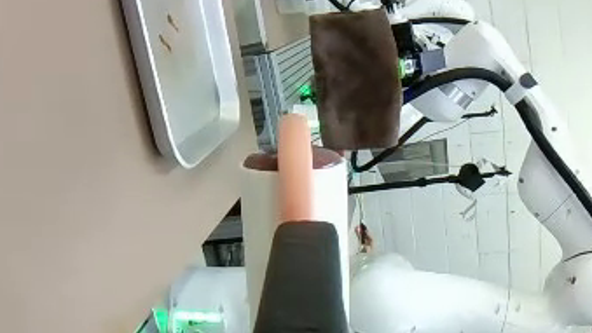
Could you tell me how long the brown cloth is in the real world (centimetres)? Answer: 15.9
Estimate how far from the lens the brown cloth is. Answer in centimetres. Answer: 68.9
